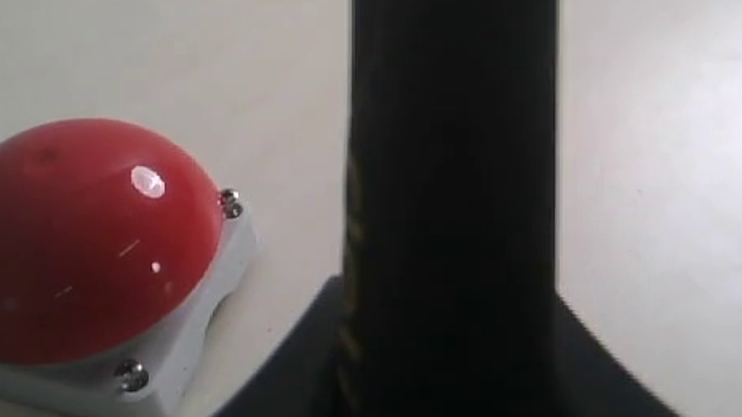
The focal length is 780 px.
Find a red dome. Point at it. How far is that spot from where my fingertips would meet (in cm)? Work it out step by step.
Where the fingertips would meet: pixel (438, 330), depth ≈ 12.0 cm
Red dome: pixel (71, 235), depth ≈ 22.5 cm
Forward = object depth − fingertip depth = 22.5 − 12.0 = 10.5 cm
Right of the fingertips ≈ -10.3 cm
Down from the fingertips ≈ 0.1 cm
Total distance = √(forward² + right² + down²) = √(10.5² + (-10.3)² + 0.1²) = 14.7 cm
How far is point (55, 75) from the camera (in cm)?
38.6
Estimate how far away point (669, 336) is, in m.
0.296
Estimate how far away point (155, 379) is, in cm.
24.1
